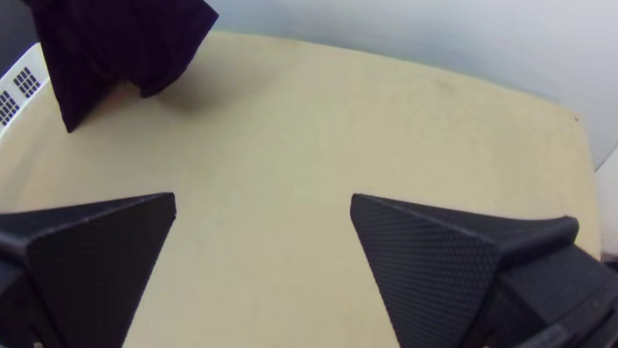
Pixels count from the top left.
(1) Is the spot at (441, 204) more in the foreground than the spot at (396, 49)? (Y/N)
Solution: Y
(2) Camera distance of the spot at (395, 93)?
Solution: approximately 17.5 inches
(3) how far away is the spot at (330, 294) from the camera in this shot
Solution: approximately 12.1 inches
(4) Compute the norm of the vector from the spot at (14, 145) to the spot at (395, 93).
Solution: approximately 32.1 inches
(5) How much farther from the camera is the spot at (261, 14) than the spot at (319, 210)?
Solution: approximately 11.2 inches
